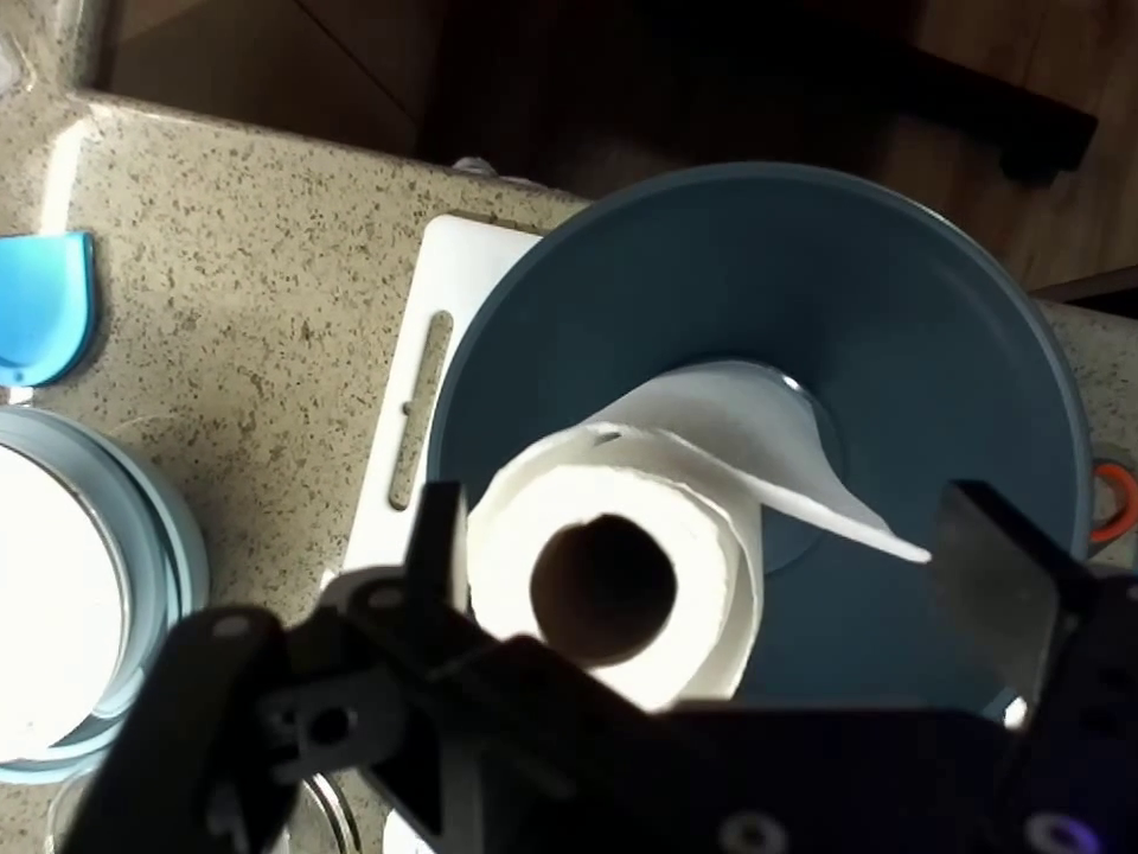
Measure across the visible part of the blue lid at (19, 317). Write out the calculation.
Physical size ≈ 10.1 cm
Edges: (15, 237), (24, 385)
Size in the image = √((24 - 15)² + (385 - 237)²) = 148 px
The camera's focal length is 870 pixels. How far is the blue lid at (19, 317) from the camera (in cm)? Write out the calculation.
Distance = focal length · physical size / size in the image = 870 · 10.1 / 148 = 59.4 cm
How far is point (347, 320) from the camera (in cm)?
56.0
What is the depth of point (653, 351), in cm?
48.8
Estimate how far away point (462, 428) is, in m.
0.428
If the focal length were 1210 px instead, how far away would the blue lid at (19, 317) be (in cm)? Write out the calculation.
Distance = focal length · physical size / size in the image = 1210 · 10.1 / 148 = 82.6 cm
